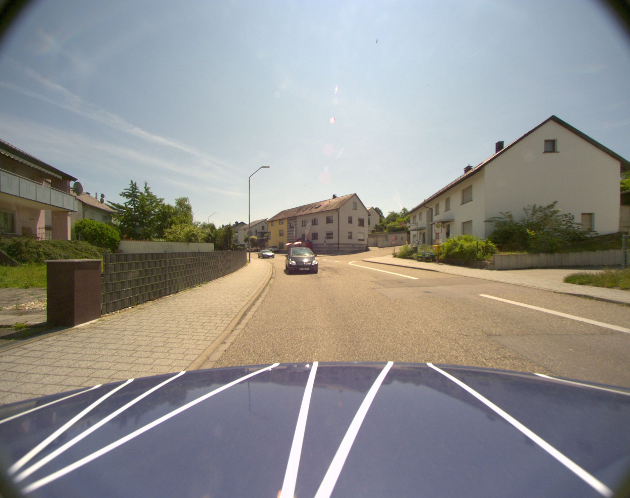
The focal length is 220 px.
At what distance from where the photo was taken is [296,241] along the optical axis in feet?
143

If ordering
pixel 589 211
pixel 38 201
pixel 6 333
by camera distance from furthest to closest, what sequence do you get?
pixel 589 211 > pixel 38 201 > pixel 6 333

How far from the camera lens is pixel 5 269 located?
10.2 metres

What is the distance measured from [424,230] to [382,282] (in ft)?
70.9

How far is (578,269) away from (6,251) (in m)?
29.6

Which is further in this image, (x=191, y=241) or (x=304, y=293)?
(x=191, y=241)

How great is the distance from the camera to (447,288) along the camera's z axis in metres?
8.28

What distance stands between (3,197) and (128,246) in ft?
45.6

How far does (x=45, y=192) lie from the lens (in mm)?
14208

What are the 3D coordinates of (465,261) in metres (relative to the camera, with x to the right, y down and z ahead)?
(8.91, 0.59, 13.25)

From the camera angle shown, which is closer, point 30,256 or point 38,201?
point 30,256

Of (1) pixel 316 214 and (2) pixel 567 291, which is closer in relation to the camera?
(2) pixel 567 291

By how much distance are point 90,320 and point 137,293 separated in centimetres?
123

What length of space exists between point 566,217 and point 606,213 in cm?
277

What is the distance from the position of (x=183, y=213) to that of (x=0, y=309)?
34700 mm

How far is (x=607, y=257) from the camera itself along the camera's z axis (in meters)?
12.9

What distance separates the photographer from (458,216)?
19221 millimetres

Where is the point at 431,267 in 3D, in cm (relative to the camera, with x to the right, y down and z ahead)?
(727, 103, 1391)

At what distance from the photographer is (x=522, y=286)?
7.86 metres

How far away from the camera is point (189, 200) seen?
4299 centimetres

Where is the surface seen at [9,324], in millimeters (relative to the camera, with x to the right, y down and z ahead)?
(-5914, 1411, 4267)

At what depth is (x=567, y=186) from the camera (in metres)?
14.9

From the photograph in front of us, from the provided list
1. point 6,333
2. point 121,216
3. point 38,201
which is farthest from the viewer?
point 121,216
